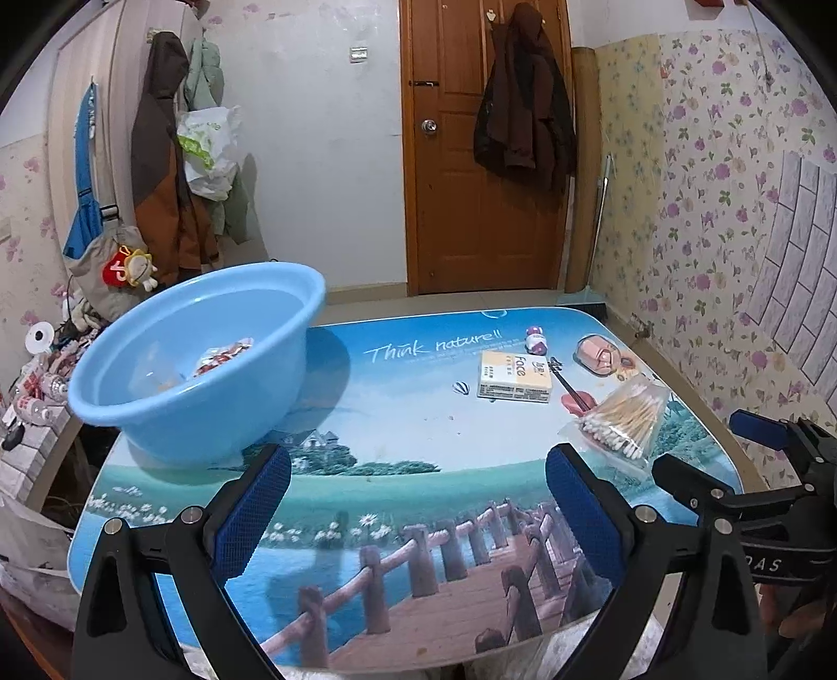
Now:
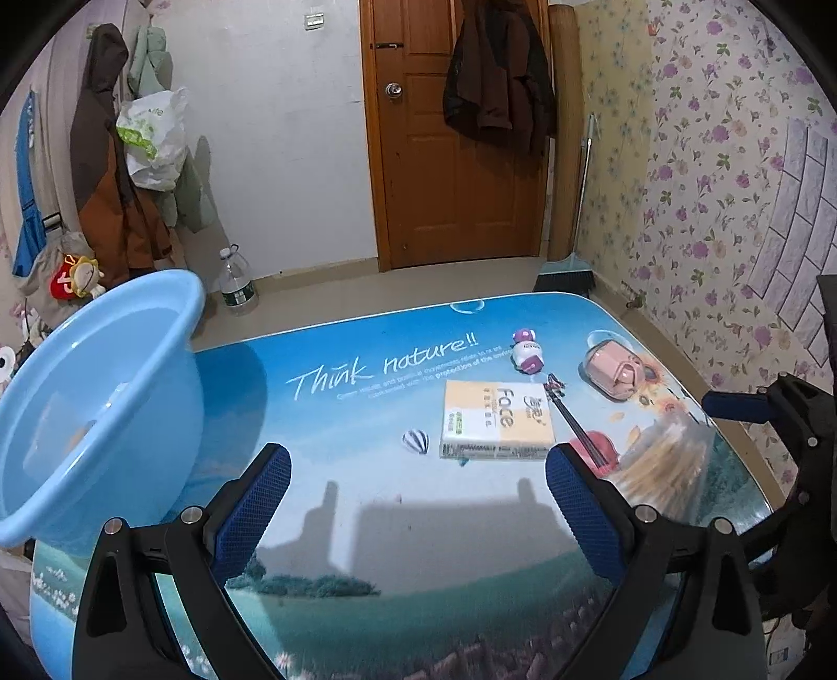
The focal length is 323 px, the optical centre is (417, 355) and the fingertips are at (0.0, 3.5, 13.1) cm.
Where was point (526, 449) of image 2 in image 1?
[533, 390]
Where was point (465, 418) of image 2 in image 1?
[495, 369]
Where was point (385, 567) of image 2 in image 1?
[443, 455]
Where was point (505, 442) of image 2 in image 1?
[520, 385]
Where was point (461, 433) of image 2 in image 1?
[492, 377]
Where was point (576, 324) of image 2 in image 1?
[575, 328]
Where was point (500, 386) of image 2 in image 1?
[517, 355]
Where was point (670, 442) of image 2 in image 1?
[633, 395]
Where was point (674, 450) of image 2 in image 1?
[635, 400]
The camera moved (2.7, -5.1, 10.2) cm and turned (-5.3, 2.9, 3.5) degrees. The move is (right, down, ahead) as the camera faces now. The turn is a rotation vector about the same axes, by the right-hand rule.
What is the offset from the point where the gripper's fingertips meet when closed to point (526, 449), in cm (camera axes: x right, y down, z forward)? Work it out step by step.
In image 1: (533, 390)
Lens distortion: small
With the camera's turn undone = (533, 390) rotated by (5.3, -2.9, -3.5) degrees = (515, 353)
Parallax in y = 353 - 449 = -96 px
Pixels from centre = 353 - 355 = -2 px
Depth = (focal length · move down - pixels from centre · move ahead) / parallax = (323 · (-5.1) - (-2) · 10.2) / (-96) = (-1647.3 - (-20.4)) / (-96) = -1626.9 / (-96) = 16.9 cm
Right of the camera ≈ 6.2 cm
Down from the camera ≈ 5.3 cm
From the fingertips = (right, down, depth) - fingertips = (6.2, 5.3, 16.9) - (0.0, 3.5, 13.1) = (6.2, 1.8, 3.8) cm
Between the fingers? no
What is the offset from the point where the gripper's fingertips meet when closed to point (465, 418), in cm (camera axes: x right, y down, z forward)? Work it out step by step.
In image 1: (495, 369)
Lens distortion: small
With the camera's turn undone = (495, 369) rotated by (5.3, -2.9, -3.5) degrees = (478, 335)
Parallax in y = 335 - 418 = -83 px
Pixels from centre = 335 - 355 = -20 px
Depth = (focal length · move down - pixels from centre · move ahead) / parallax = (323 · (-5.1) - (-20) · 10.2) / (-83) = (-1647.3 - (-204)) / (-83) = -1443.3 / (-83) = 17.4 cm
Right of the camera = (x - centre x) · depth / focal length = (465 - 417) · 17.4 / 323 = 2.6 cm
Down from the camera = (y - centre y) · depth / focal length = (418 - 355) · 17.4 / 323 = 3.4 cm
From the fingertips = (right, down, depth) - fingertips = (2.6, 3.4, 17.4) - (0.0, 3.5, 13.1) = (2.6, -0.1, 4.3) cm
Between the fingers? no
